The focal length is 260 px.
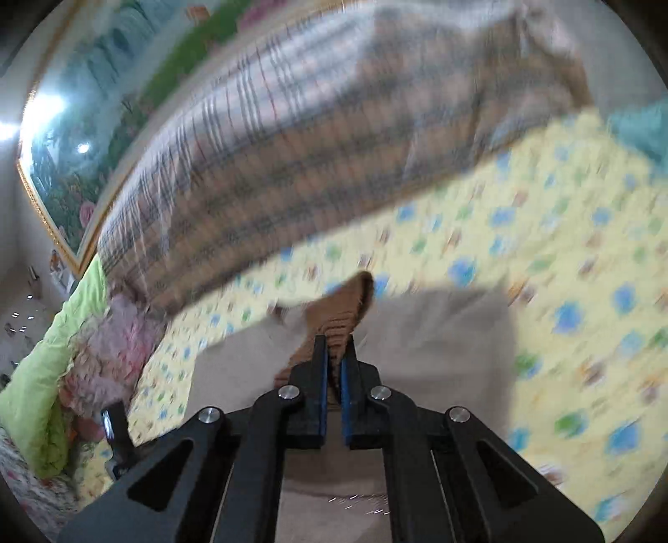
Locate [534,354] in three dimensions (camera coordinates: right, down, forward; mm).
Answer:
(185, 71, 174)

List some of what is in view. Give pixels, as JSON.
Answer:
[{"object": "framed painting", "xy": [84, 125]}, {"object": "green cover", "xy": [50, 334]}]

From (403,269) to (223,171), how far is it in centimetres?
34.9

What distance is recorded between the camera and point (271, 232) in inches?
19.32

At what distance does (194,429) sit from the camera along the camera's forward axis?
5.7 cm

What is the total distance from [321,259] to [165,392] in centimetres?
45.4

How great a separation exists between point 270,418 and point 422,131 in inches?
17.21

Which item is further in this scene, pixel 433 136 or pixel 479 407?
pixel 433 136

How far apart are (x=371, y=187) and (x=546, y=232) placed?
0.952 ft

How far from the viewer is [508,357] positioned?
188 millimetres

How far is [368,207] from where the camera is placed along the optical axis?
443 mm

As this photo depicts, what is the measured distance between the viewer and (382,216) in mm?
437

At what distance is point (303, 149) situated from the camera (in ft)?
1.259

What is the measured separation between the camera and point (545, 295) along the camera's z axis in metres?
0.197

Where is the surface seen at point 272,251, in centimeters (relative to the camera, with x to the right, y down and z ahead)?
(-11.9, -5.1, 51.3)

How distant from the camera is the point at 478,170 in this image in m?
0.367

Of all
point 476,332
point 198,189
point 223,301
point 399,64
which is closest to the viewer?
point 476,332
